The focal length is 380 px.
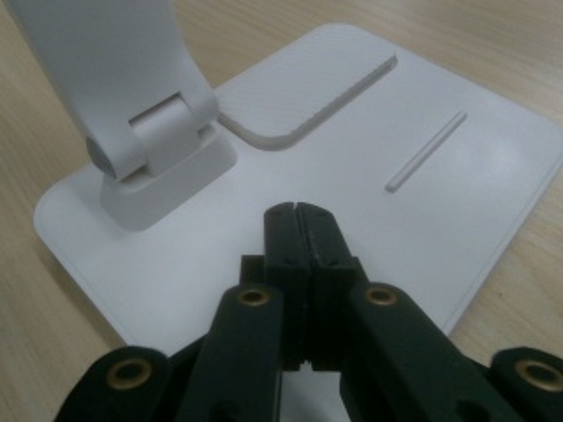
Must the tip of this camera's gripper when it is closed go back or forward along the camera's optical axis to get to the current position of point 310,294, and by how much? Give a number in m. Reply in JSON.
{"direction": "back", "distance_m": 0.036}

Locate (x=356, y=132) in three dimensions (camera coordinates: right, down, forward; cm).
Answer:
(2.8, -3.0, 14.6)

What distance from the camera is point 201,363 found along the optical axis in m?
0.05

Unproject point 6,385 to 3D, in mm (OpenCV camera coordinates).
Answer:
(-78, 50, 104)

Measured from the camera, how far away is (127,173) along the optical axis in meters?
0.10

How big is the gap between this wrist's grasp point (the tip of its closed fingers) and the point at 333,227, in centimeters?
2.4

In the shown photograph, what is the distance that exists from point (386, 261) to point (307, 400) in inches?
2.03

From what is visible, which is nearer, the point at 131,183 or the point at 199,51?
the point at 131,183

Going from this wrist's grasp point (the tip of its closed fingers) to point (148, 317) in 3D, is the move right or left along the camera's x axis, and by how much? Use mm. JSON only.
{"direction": "left", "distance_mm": 38}

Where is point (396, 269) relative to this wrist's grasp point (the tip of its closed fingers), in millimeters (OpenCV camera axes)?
(31, 11, 2)

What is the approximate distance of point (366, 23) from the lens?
0.23 meters

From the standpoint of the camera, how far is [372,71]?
6.44 inches

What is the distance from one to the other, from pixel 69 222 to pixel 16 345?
4.0cm

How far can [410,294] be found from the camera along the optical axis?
110 millimetres

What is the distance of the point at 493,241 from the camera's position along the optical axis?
0.12 metres

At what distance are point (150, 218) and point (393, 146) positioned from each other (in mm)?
90

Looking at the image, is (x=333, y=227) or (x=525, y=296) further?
(x=525, y=296)

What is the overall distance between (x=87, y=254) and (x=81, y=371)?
0.111 ft

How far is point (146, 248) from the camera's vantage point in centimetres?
11.3

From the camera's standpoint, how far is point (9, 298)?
0.391 ft

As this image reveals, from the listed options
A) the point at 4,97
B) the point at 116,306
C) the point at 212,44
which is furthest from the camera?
the point at 212,44

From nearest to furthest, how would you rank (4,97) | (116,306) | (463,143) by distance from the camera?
(116,306), (463,143), (4,97)

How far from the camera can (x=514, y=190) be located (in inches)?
5.34

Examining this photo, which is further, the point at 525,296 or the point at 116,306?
the point at 525,296

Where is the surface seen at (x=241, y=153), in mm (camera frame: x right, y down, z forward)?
(-14, -20, 136)

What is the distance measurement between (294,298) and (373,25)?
0.683 feet

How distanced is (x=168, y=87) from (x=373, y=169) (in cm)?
7.4
